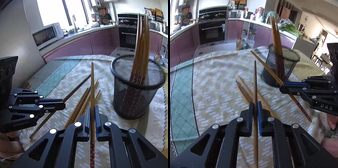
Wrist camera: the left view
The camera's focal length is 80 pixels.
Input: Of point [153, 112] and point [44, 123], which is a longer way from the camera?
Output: point [44, 123]
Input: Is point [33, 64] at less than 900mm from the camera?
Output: yes
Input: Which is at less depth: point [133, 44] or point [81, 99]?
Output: point [81, 99]
